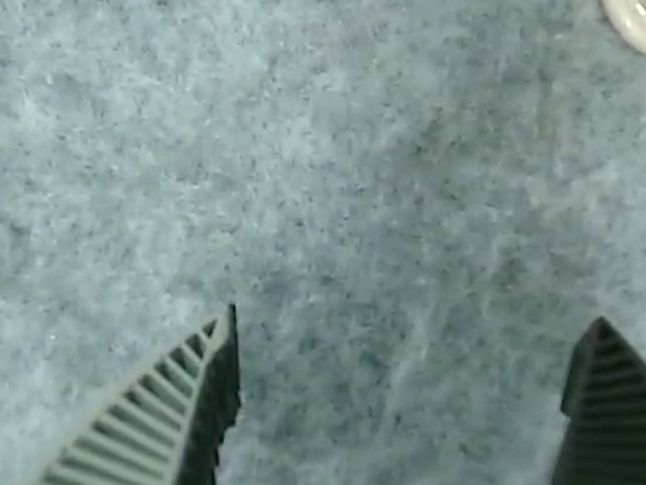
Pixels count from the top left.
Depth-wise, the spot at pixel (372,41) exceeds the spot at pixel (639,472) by 7.3 cm.
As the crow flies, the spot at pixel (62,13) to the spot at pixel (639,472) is 15.0 cm.
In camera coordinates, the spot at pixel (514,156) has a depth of 16.2 cm.
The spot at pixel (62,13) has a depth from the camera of 15.6 cm.
